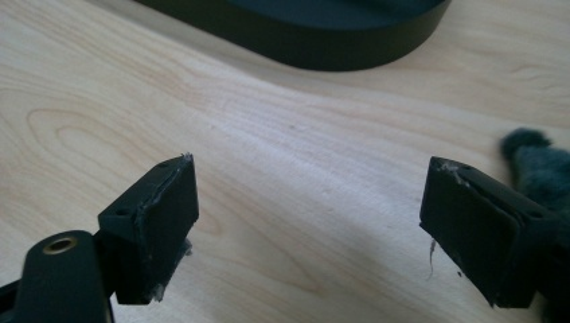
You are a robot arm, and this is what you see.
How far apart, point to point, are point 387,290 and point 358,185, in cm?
approximately 4.6 cm

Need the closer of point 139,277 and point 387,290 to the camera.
point 139,277

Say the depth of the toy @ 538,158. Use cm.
approximately 12.4 cm

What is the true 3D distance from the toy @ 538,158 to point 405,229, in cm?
approximately 6.4 cm

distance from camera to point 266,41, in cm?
approximately 15.5 cm

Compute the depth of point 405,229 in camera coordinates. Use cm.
approximately 12.8 cm

